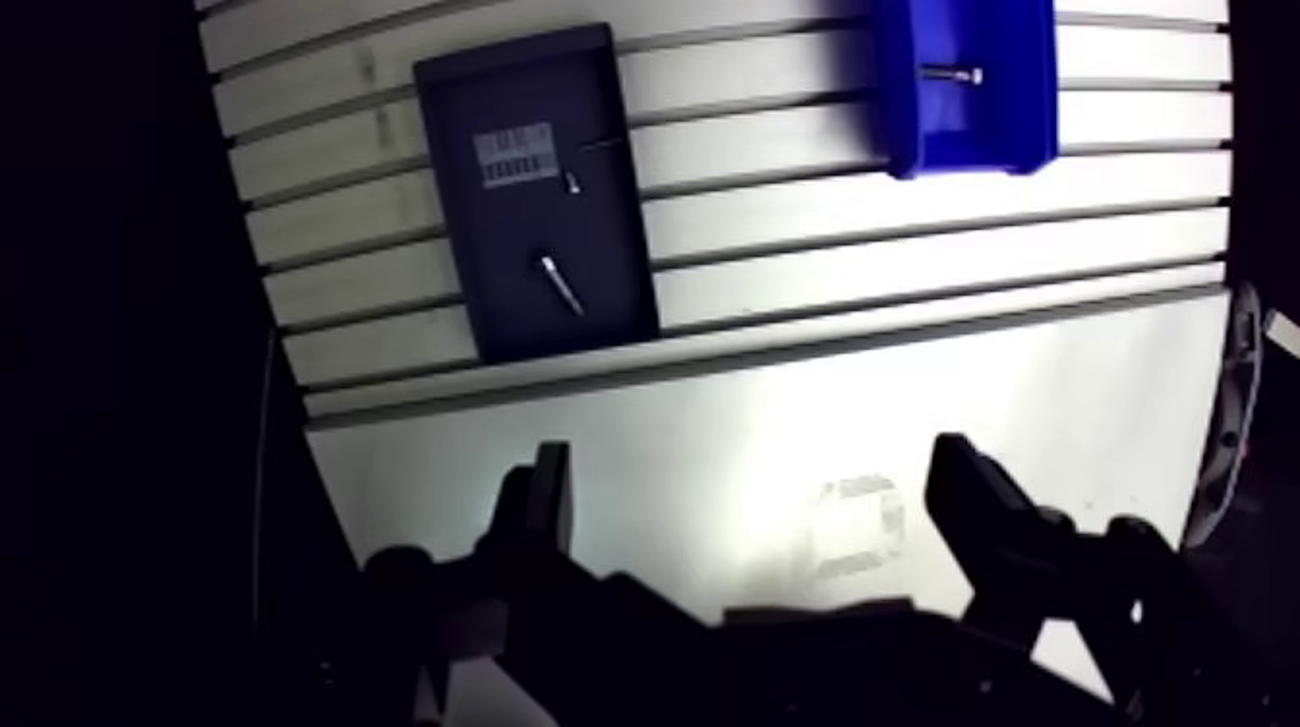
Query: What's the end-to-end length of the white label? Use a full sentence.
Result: The longest measurement of the white label is around 5.1 cm.
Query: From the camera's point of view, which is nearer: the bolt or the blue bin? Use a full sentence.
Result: Comparing the bolt and the blue bin, the smaller distance from the camera belongs to the blue bin.
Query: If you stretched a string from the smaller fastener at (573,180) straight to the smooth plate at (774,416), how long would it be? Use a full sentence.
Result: Between the smaller fastener and the smooth plate, the distance is 22.3 cm.
